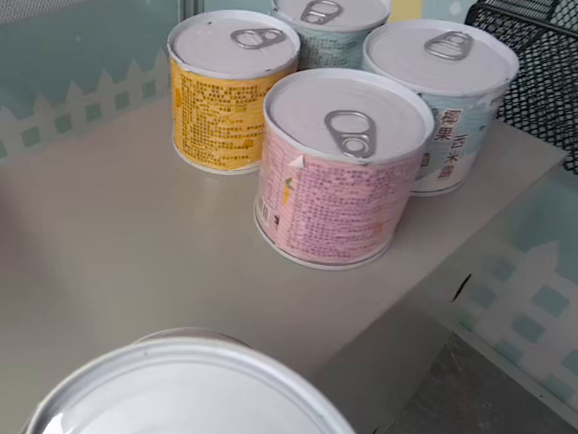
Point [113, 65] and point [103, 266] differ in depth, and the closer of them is point [103, 266].
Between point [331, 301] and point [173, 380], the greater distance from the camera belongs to point [331, 301].
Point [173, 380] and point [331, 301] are 6.0 inches apart.
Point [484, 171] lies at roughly 12.2 inches from the camera.
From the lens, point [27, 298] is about 7.8 inches away.
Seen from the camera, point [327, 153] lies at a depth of 8.0 inches.
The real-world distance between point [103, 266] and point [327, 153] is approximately 4.7 inches.
